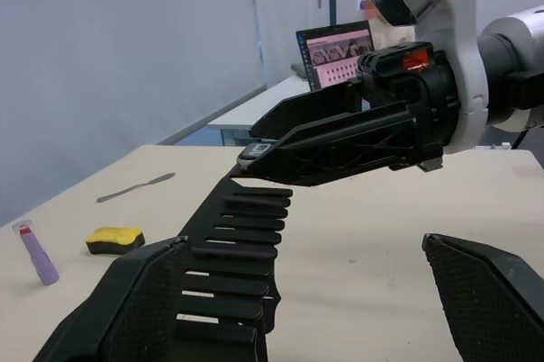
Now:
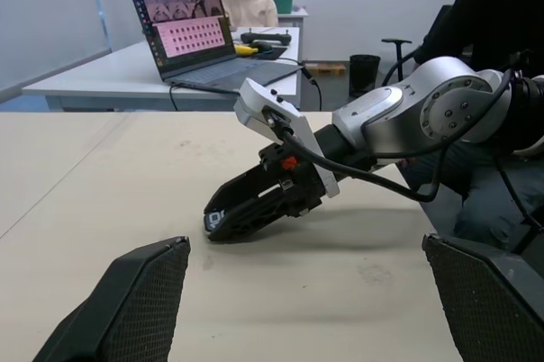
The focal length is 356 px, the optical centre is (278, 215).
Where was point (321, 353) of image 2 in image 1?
out of view
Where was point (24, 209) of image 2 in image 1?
hidden
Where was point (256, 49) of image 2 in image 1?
hidden
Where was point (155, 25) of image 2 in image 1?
[315, 68]
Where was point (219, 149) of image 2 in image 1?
[382, 183]
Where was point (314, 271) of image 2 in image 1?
hidden
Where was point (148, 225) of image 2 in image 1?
[334, 246]
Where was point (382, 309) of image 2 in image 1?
out of view
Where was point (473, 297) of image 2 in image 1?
on the gripper
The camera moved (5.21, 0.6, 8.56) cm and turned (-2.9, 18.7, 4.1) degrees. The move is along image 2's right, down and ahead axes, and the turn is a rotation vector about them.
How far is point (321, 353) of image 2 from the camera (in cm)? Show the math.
Same point in image 1: out of view, so can't triangulate
Estimated depth ≈ 22.1 cm
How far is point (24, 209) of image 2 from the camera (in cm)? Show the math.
Same point in image 1: hidden, so can't triangulate
Estimated depth ≈ 36.1 cm
